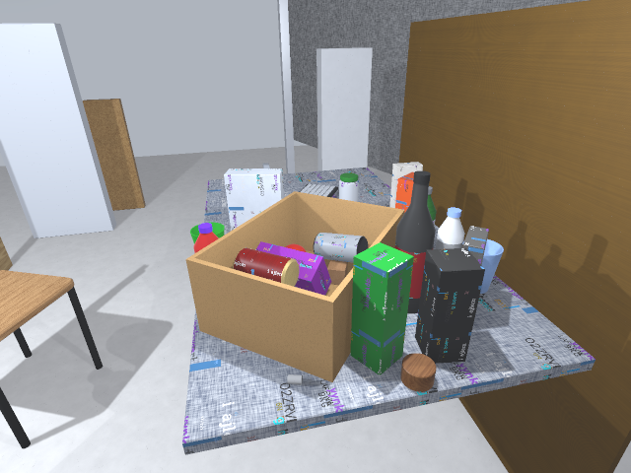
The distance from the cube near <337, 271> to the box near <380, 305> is 30 centimeters.
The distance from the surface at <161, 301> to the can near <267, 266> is 164 centimeters.
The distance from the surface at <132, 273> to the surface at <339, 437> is 169 centimeters.
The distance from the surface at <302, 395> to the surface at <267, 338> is 12 centimeters.
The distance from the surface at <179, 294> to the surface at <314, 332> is 177 centimeters.
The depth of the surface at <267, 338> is 69 centimeters.
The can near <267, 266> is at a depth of 74 centimeters.
